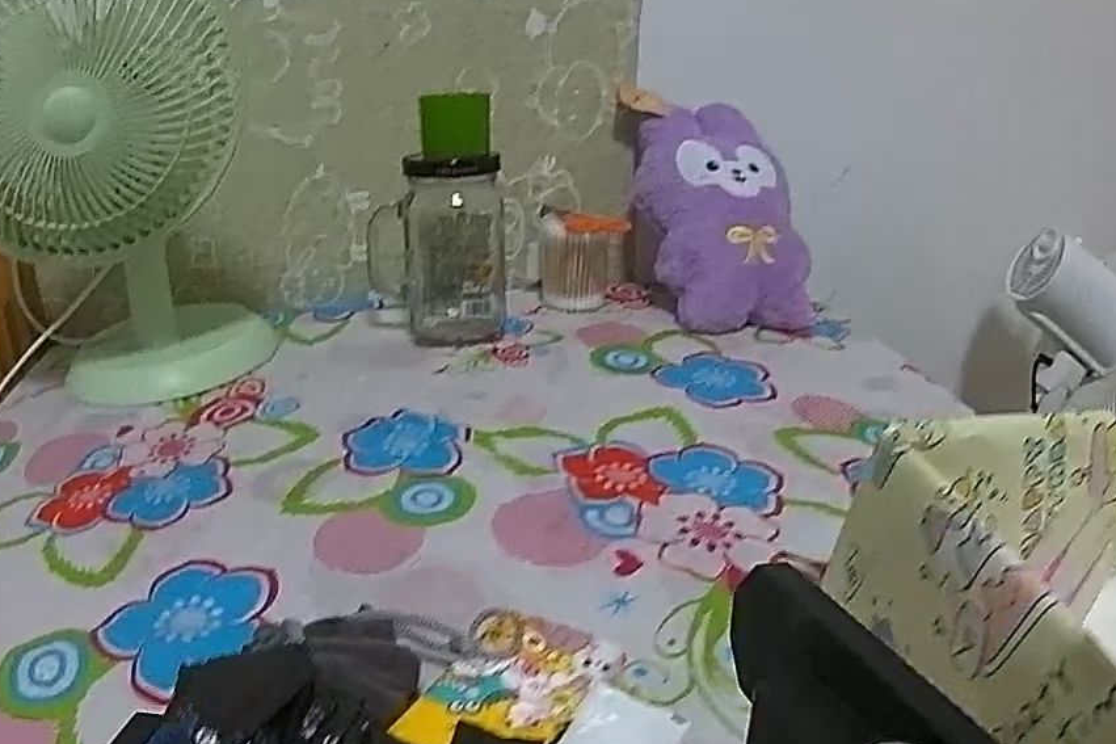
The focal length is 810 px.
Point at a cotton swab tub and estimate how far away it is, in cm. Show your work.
Location: (582, 257)
Edge pixels: (541, 258), (625, 267)
Size in the image = √((625 − 541)² + (267 − 258)²) = 84 px
Real size ≈ 6.9 cm
Distance from the camera = focal length × real size ÷ size in the image = 810 × 6.9 ÷ 84 = 66.5 cm
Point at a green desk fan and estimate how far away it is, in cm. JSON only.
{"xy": [84, 152], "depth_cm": 39.2}
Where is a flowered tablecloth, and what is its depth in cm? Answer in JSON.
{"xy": [386, 520], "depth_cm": 38.9}
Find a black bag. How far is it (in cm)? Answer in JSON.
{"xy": [268, 730], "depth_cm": 21.1}
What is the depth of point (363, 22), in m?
0.58
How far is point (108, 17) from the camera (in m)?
0.36
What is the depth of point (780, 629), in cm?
9.5
